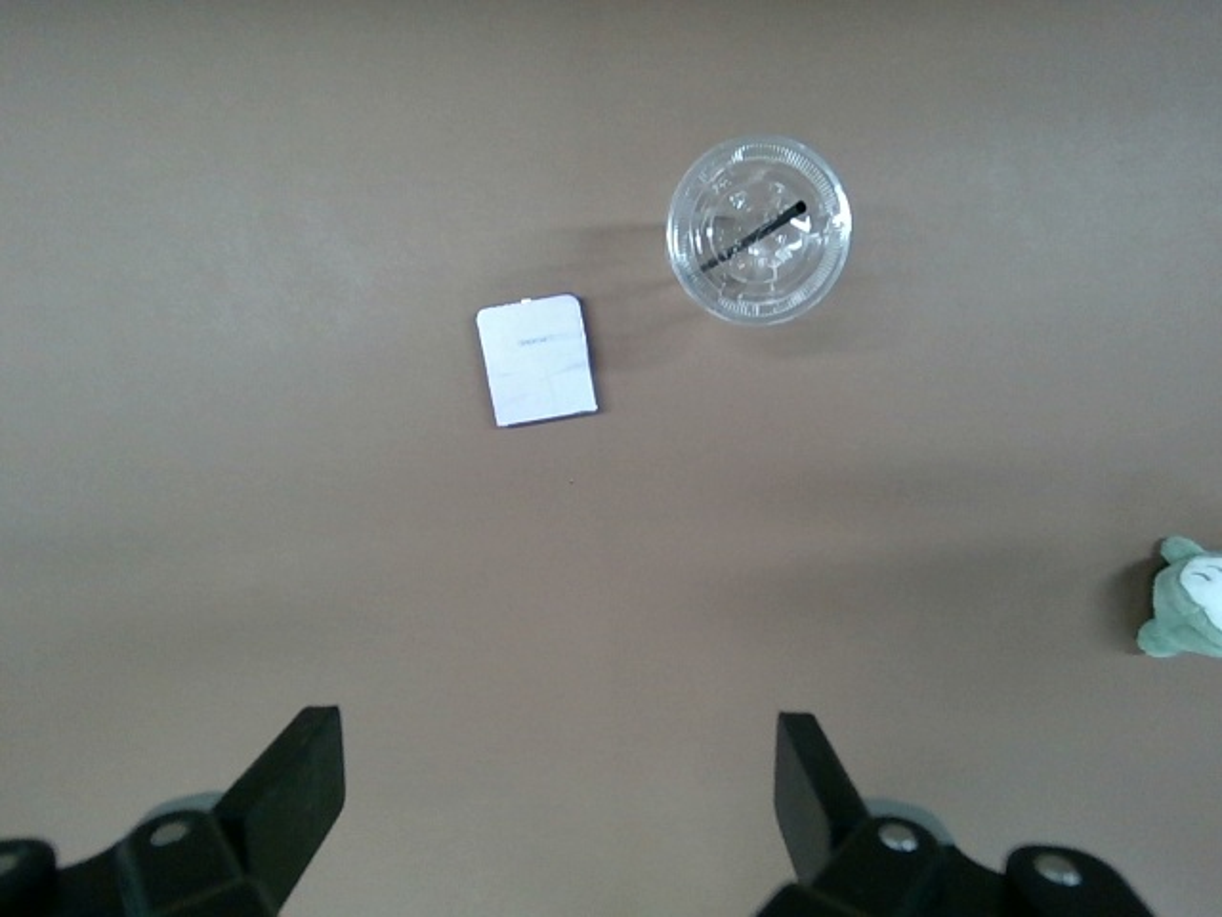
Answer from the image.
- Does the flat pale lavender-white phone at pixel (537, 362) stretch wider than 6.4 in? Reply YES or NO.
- NO
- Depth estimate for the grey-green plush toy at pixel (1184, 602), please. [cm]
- about 52.6 cm
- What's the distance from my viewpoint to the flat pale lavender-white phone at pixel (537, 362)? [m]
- about 0.533 m
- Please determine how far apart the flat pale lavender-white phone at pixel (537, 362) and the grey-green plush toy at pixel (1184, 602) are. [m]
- about 0.496 m
